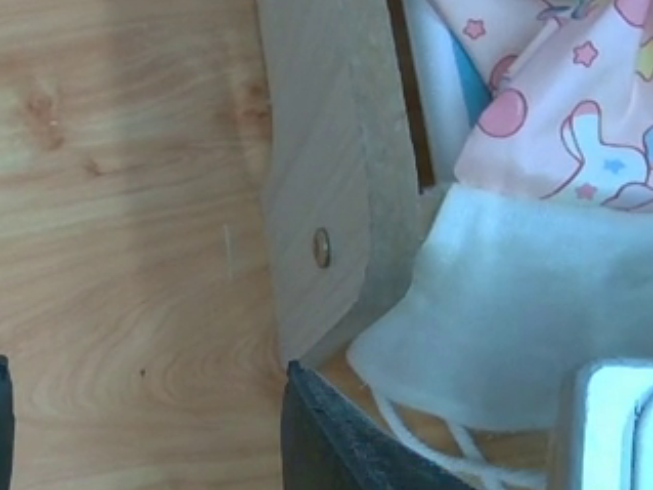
(1) Depth to point (439, 72), please.
[A] 283 mm [B] 141 mm
Solution: [A]
(2) Depth of point (312, 17) from the viewer?
[A] 843 mm [B] 145 mm [C] 260 mm [D] 468 mm
Solution: [C]
(3) Could you tell me how far apart point (312, 17) and point (439, 72) really are?
[A] 24 mm [B] 7 mm [C] 13 mm [D] 46 mm
Solution: [D]
(4) How far into the scene is point (193, 101), counting from the camera?
[A] 1512 mm [B] 755 mm [C] 377 mm
Solution: [C]
(5) what depth is point (179, 76) at
[A] 379 mm [B] 263 mm
Solution: [A]
(6) Estimate the distance between the camera and point (289, 273).
[A] 704 mm [B] 322 mm [C] 68 mm [D] 148 mm
Solution: [B]
